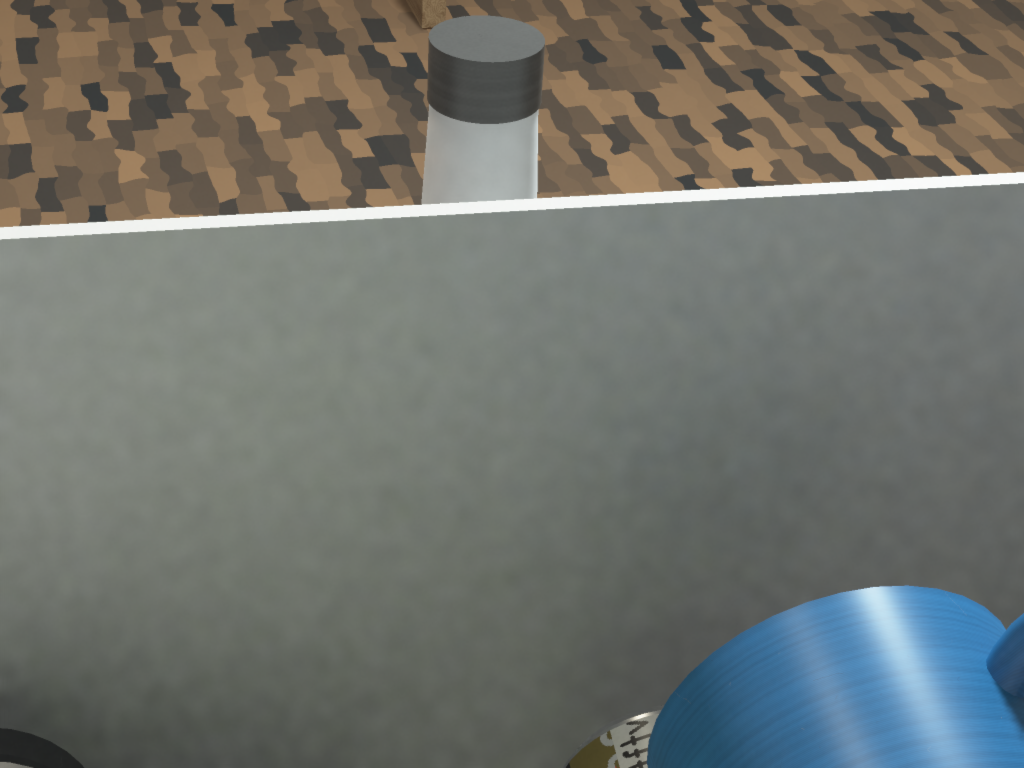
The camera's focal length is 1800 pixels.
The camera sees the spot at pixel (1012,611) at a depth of 0.519 m.
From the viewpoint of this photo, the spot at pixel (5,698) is 0.460 m away.
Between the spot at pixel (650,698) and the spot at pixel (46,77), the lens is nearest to the spot at pixel (650,698).
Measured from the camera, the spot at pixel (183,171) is 2.190 m away.
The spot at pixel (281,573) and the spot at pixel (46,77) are 2.065 m apart.
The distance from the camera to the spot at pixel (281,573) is 0.455 m.
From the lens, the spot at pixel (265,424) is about 0.429 m away.
